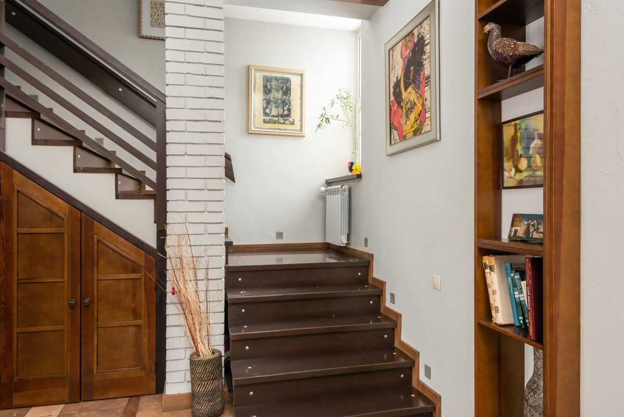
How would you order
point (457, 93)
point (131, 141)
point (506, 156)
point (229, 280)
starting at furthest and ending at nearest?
point (131, 141), point (229, 280), point (457, 93), point (506, 156)

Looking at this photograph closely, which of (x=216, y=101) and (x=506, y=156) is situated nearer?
(x=506, y=156)

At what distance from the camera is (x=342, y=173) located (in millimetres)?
5074

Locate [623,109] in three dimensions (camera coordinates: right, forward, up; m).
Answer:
(0.96, 1.25, 0.31)

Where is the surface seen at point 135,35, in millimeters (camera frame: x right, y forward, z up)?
(-1860, 4266, 1830)

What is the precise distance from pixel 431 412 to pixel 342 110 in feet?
11.8

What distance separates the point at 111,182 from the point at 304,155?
2.57 m

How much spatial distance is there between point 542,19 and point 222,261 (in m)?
2.22

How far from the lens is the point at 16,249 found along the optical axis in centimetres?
264

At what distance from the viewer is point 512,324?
62.4 inches

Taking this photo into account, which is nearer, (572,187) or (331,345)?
(572,187)

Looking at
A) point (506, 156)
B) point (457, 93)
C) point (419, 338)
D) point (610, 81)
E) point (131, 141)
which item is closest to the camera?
point (610, 81)

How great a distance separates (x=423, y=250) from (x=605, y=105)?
59.6 inches

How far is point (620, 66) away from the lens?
125cm

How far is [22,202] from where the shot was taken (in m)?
2.65

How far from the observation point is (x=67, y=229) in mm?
2701

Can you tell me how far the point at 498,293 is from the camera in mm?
1600

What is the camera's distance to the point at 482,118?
1.69 meters

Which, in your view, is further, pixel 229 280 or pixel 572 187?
pixel 229 280

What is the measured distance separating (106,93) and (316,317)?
3.02 meters

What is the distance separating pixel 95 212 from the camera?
2.74m

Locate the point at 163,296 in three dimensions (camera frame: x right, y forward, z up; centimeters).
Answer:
(-104, 283, -62)

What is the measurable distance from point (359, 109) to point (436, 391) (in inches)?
140
